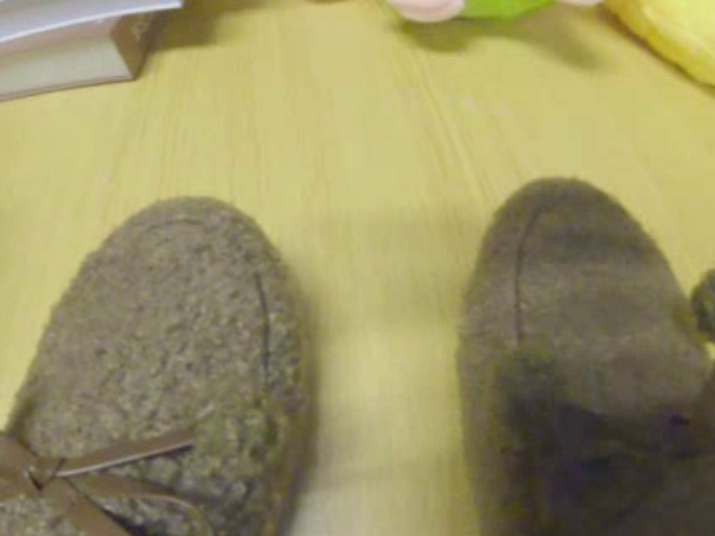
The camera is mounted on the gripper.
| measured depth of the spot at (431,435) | 17.6 centimetres |
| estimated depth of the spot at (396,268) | 21.4 centimetres |
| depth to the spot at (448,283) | 21.2 centimetres |
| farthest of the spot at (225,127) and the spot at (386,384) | The spot at (225,127) |
